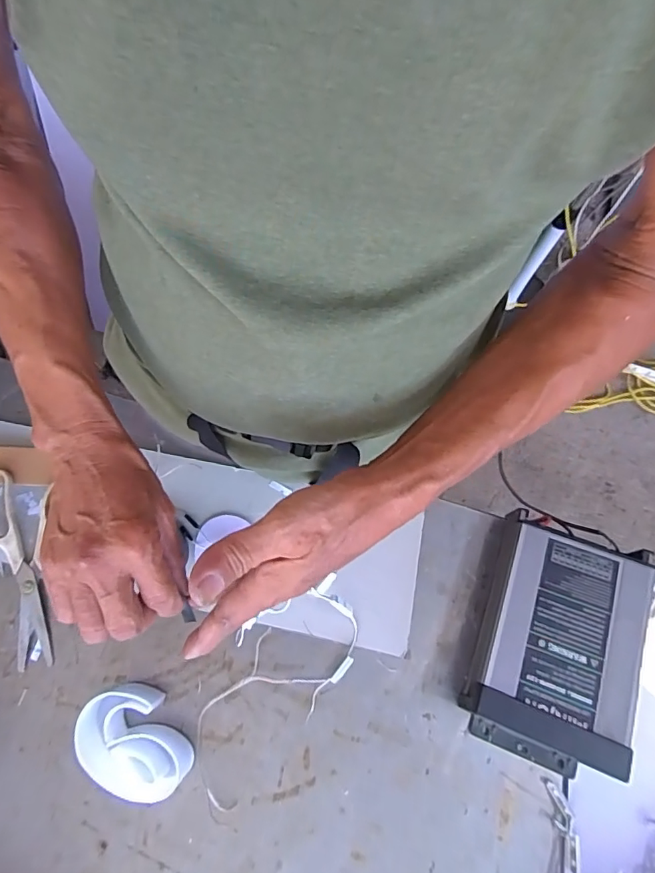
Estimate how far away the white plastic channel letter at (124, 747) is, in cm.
40.7
